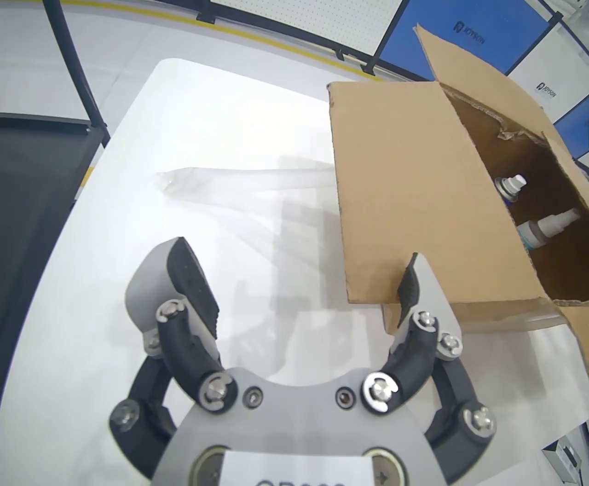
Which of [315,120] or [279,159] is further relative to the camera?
[315,120]

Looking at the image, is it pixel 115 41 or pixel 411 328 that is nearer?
pixel 411 328

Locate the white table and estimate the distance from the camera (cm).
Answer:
[137,229], 22.2 cm

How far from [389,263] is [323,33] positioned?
241.7cm

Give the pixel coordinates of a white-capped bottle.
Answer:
(547, 224)

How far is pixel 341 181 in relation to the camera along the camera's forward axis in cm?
15.2

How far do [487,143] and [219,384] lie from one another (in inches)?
15.54

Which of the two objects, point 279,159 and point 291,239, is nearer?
point 291,239

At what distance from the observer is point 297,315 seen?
0.235m

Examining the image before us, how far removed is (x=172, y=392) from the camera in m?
0.181

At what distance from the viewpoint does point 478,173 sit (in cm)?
15.1

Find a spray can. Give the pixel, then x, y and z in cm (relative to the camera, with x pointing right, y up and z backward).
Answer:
(510, 183), at (28.7, 8.1, -28.3)

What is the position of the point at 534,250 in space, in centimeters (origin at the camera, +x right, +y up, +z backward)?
(37.0, -1.3, -32.1)

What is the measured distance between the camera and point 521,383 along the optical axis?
28.3cm

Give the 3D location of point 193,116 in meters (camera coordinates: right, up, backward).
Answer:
(-0.155, 0.182, -0.308)

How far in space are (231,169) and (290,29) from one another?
220.0 centimetres

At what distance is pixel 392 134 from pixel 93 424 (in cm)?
32.1

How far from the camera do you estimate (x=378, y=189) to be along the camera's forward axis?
0.147 m

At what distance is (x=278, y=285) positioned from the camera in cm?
24.4

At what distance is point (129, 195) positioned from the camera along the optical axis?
0.234 meters

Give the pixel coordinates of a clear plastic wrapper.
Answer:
[229,180]
